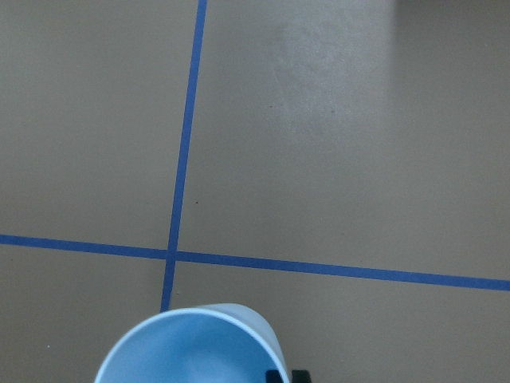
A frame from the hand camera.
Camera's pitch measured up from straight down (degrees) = 8°
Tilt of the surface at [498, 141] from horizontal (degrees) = 0°
